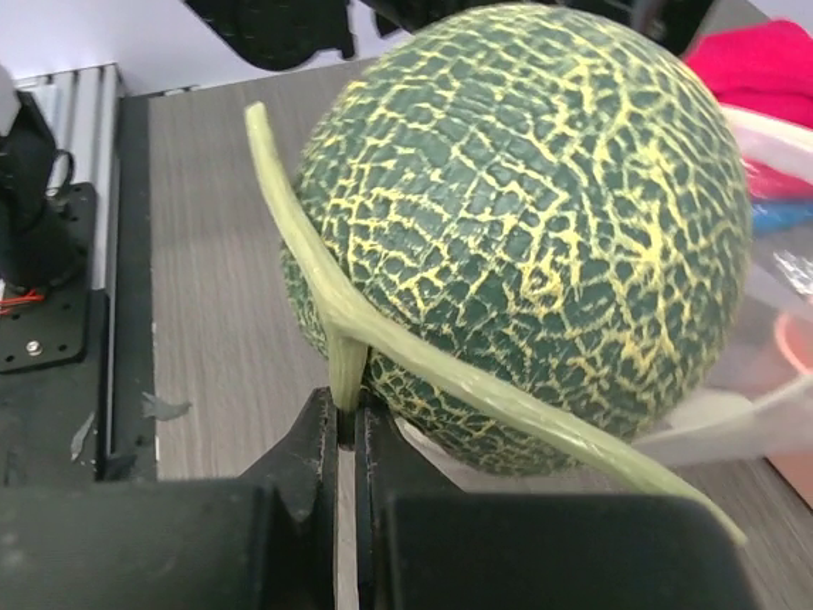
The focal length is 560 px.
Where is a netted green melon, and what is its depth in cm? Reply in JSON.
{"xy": [524, 185], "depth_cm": 10.6}
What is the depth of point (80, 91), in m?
0.616
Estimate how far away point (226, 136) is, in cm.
56.1
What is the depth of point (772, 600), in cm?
3.1
